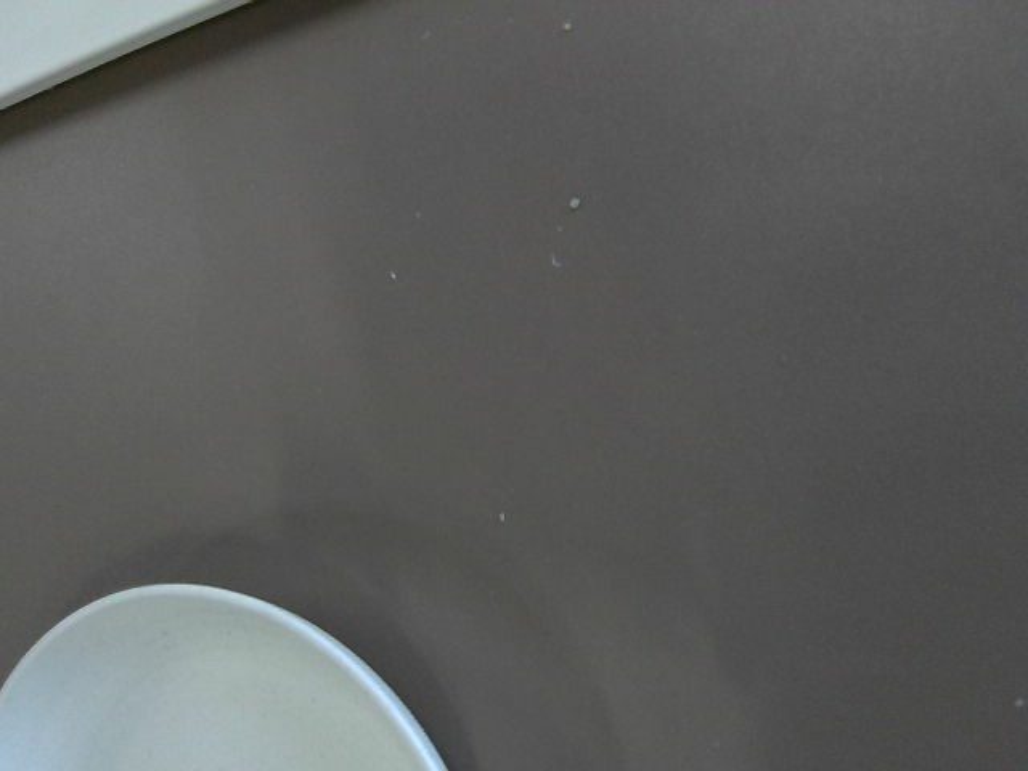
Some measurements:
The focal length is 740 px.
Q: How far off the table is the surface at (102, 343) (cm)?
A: 0
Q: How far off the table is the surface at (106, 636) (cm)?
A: 2
